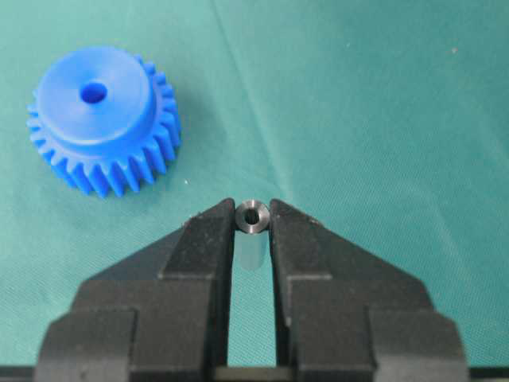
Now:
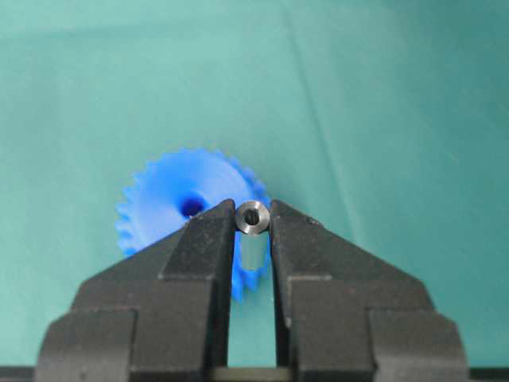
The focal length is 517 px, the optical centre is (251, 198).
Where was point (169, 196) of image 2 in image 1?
[73, 86]
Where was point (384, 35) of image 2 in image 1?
out of view
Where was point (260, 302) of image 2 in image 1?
[177, 186]
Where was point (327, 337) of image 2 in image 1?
on the gripper
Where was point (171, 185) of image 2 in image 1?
[75, 79]
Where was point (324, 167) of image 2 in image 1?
[231, 64]
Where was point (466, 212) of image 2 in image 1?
[364, 90]
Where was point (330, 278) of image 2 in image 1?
on the gripper
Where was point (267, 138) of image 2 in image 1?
[175, 43]
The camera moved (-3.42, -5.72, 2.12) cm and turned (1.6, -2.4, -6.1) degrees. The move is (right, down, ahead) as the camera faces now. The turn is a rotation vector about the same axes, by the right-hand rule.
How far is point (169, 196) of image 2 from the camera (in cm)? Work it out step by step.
In image 1: (73, 86)
Lens distortion: small
Without the rotation = (73, 86) rotated by (-1.6, 2.4, 6.1) degrees = (110, 86)
Shift in y = 86 - 196 = -110 px
Pixels from centre = 86 - 198 = -112 px
Depth = (focal length * move down - pixels from centre * move ahead) / shift = (517 * (-5.72) - (-112) * 2.12) / (-110) = (-2957.24 - (-237.44)) / (-110) = -2719.8 / (-110) = 24.7 cm
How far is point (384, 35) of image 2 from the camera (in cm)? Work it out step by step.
In image 1: out of view, so can't triangulate
Depth ~ 35.1 cm
